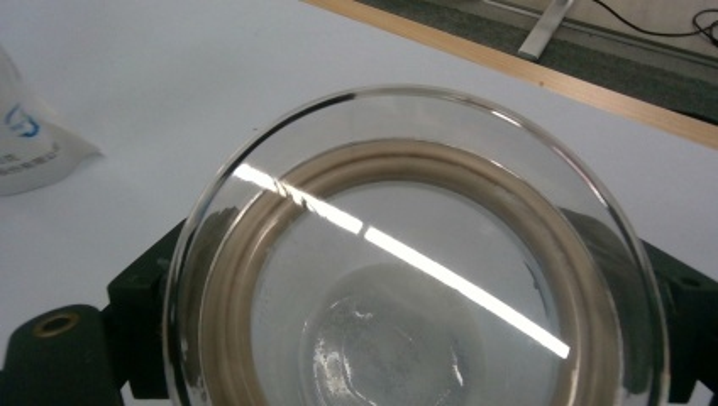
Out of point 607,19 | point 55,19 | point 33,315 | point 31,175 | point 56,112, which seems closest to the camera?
point 33,315

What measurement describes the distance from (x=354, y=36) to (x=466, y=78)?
0.303 feet

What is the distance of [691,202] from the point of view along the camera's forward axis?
0.661 feet

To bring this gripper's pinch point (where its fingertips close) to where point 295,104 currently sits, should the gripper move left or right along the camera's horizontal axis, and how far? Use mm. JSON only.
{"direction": "left", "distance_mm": 51}

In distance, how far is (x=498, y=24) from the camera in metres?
1.373

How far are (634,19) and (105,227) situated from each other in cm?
181.7

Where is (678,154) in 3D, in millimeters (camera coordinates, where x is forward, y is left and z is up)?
(218, -191, 29)

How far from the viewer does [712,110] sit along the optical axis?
1.136 meters

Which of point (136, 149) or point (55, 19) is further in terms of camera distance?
point (55, 19)

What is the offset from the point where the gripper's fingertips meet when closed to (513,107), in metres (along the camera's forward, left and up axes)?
(0.128, -0.093, 0.069)

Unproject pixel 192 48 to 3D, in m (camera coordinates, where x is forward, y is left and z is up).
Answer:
(0.278, 0.126, 0.118)

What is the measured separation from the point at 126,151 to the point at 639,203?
302 millimetres

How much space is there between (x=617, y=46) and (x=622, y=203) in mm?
1456

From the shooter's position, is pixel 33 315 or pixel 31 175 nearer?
pixel 33 315

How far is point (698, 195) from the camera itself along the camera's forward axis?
203mm

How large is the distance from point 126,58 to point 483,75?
26.3cm

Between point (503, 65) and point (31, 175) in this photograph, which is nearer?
point (31, 175)

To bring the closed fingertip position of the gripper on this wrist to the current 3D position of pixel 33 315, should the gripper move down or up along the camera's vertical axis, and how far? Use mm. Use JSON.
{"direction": "down", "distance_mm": 48}

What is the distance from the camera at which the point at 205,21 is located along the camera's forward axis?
29.6cm

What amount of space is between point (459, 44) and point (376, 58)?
3.07 inches

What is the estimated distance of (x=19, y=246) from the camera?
0.638ft

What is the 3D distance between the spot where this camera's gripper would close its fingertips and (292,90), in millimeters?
172

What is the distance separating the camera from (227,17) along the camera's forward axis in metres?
0.298

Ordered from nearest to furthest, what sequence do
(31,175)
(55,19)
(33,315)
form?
(33,315)
(31,175)
(55,19)

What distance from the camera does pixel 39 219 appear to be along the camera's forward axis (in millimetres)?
203

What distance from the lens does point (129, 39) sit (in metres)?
0.285

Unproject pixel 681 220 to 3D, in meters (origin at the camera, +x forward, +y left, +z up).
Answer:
(0.195, -0.173, -0.010)
